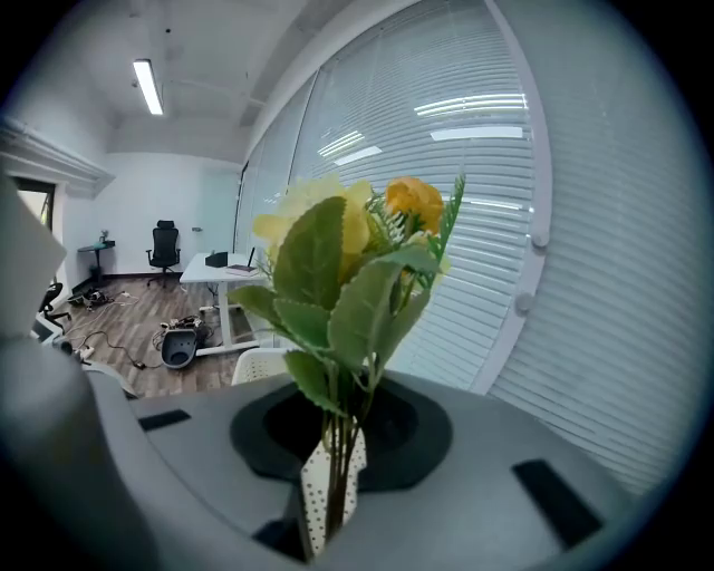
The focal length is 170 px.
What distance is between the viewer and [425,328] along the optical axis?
37.3 centimetres

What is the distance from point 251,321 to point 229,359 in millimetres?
540

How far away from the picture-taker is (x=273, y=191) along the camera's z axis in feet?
3.51

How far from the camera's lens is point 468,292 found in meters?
0.30

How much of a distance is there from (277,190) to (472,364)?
53.10 inches

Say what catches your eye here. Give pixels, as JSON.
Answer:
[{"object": "stems", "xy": [333, 446]}, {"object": "blooms", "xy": [345, 240]}]

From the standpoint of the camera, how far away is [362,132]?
1.557 ft

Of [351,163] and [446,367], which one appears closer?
[446,367]

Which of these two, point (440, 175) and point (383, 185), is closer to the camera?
point (440, 175)

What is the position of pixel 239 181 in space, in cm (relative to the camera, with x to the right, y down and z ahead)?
(-191.3, -172.5, 225.2)

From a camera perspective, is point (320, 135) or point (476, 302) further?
point (320, 135)

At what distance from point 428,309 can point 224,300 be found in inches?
56.60

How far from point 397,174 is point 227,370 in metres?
1.68

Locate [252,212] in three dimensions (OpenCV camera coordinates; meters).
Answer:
(-1.065, -0.757, 1.554)

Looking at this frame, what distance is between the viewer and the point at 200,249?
7.081ft

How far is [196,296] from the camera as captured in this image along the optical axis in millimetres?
1886

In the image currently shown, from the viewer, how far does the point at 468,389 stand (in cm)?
28.7

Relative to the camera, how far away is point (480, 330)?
0.932 ft
